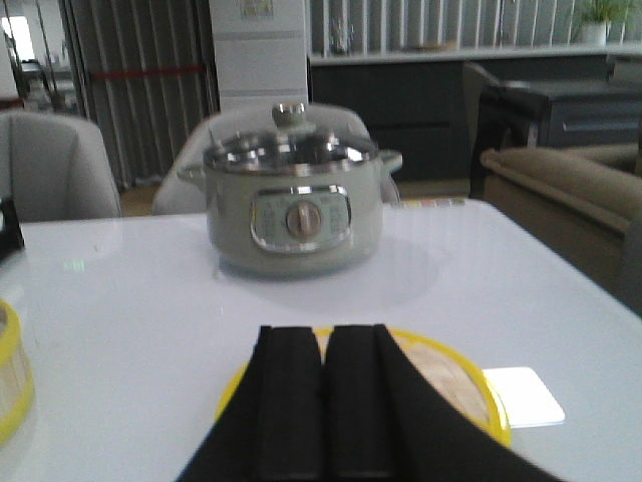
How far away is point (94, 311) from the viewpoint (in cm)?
57.3

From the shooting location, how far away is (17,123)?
3.266 feet

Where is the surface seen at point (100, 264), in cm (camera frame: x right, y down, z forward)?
(-30.6, 5.0, 70.0)

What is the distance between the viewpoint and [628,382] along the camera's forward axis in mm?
426

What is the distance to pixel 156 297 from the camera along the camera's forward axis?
1.971ft

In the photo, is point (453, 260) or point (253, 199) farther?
point (453, 260)

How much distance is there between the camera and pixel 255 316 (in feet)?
1.81

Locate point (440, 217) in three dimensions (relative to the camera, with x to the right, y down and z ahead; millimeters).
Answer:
(209, -20, 840)

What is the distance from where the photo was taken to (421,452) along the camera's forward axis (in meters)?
0.07

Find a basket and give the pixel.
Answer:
(10, 374)

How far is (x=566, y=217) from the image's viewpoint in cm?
129.7

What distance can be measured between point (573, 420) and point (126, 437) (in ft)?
1.14

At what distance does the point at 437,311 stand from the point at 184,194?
59.8cm

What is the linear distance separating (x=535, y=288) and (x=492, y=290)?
5.1cm

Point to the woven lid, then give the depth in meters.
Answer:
(456, 380), 0.395 meters

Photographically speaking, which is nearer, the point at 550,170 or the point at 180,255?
the point at 180,255

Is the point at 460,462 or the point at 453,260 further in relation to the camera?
the point at 453,260

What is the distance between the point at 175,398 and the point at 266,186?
25.5 centimetres

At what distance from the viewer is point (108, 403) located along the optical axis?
16.65 inches
